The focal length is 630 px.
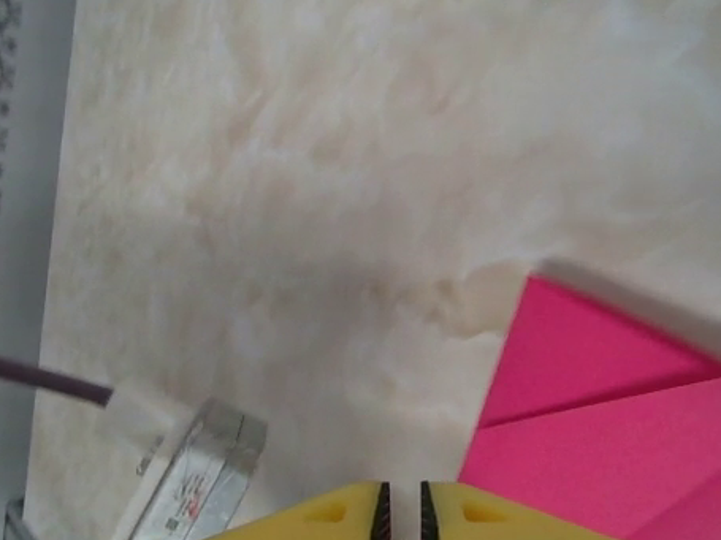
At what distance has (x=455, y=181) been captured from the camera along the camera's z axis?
0.749 ft

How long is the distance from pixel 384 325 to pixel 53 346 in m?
0.436

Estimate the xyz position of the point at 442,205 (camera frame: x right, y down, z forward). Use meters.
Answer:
(0.031, -0.024, 0.232)

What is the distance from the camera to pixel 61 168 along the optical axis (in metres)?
0.601

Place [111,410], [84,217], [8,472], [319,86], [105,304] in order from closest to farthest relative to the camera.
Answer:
[111,410] → [319,86] → [105,304] → [84,217] → [8,472]

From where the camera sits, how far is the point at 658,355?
0.543 feet

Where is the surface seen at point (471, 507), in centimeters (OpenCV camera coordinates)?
(1.4, 3.1, 7.9)

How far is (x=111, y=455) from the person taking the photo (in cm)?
45.7

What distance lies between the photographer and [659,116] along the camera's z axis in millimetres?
171

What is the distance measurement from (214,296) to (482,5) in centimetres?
21.5

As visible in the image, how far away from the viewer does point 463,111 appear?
227 millimetres

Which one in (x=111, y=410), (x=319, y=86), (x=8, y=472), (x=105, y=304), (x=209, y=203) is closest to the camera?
(x=111, y=410)

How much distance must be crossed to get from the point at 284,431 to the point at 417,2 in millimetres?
199

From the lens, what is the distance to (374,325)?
0.840 feet

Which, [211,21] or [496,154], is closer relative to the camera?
[496,154]

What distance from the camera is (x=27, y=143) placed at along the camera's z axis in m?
0.627

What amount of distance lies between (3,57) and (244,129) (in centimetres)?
39.6

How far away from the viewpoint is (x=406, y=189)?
247mm

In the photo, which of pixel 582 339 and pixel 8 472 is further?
pixel 8 472

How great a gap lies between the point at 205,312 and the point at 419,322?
0.171m

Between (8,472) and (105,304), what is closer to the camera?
(105,304)

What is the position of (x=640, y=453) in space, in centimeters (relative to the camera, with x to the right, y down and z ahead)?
(7.8, 5.1, 16.7)

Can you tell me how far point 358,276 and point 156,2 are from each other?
308mm
